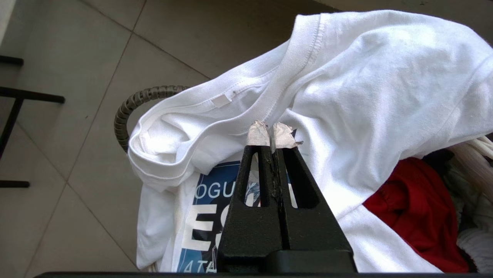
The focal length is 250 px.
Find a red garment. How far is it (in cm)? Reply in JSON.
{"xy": [415, 208], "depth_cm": 18.8}
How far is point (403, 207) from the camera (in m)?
0.194
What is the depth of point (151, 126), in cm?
23.3
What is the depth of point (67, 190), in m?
1.020
